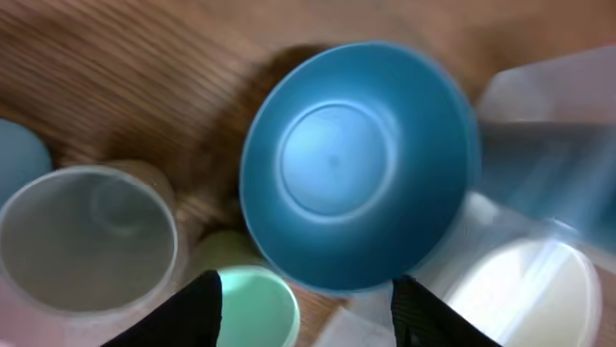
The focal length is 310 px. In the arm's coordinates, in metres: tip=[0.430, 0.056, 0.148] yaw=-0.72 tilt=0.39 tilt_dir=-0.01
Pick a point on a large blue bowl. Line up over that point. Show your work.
Large blue bowl: pixel (360, 158)
Where the gripper would land: (256, 192)
Offset right in the image ≈ 0.094 m
Offset up in the image ≈ 0.012 m
Image right, in the arm's axes = (cos(yaw), sin(yaw)) = (cos(-0.72), sin(-0.72)) = (0.752, -0.659)
Image up, in the arm's axes = (-sin(yaw), cos(yaw)) = (0.659, 0.752)
Move = offset right · image right + offset up · image up = 0.094 · (0.752, -0.659) + 0.012 · (0.659, 0.752) = (0.079, -0.053) m
New position = tip + move = (0.430, 0.056) + (0.079, -0.053) = (0.509, 0.003) m
Distance to move = √(0.079² + (-0.053)²) = 0.095 m
Already lined up (within 0.02 m)? 0.095 ≥ 0.02, so no
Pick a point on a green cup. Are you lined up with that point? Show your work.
Green cup: pixel (260, 324)
Where the gripper would land: (256, 192)
Offset right in the image ≈ 0.000 m
Offset up in the image ≈ -0.092 m
Image right, in the arm's axes = (cos(yaw), sin(yaw)) = (cos(-0.72), sin(-0.72)) = (0.752, -0.659)
Image up, in the arm's axes = (-sin(yaw), cos(yaw)) = (0.659, 0.752)
Move = offset right · image right + offset up · image up = 0.000 · (0.752, -0.659) + (-0.092) · (0.659, 0.752) = (-0.061, -0.069) m
New position = tip + move = (0.430, 0.056) + (-0.061, -0.069) = (0.369, -0.013) m
Distance to move = √((-0.061)² + (-0.069)²) = 0.092 m
Lined up (within 0.02 m)? 0.092 ≥ 0.02, so no
